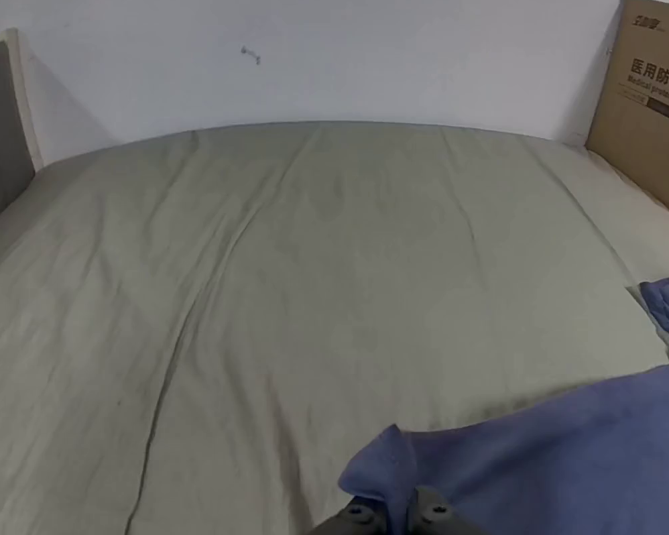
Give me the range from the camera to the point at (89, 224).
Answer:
494 millimeters
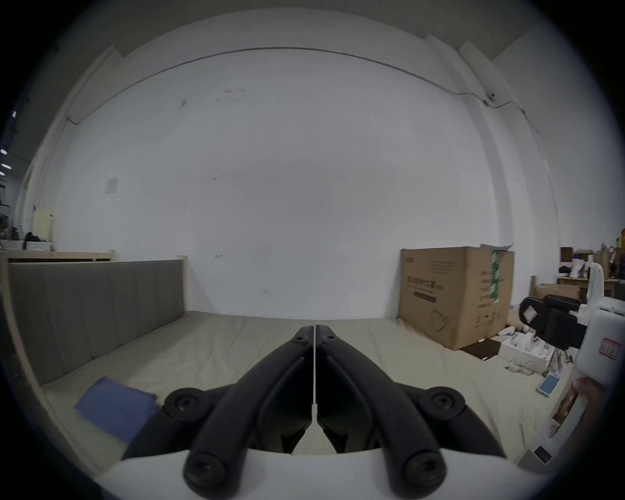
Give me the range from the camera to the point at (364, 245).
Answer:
1229 millimeters
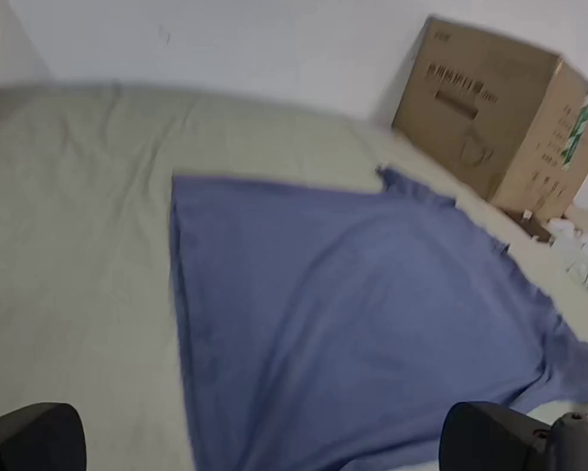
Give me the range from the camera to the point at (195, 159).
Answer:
571 millimeters
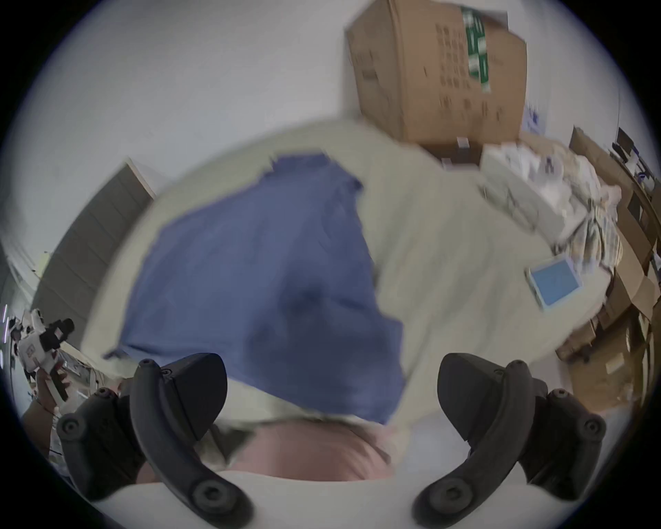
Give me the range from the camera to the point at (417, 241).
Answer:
286 millimeters
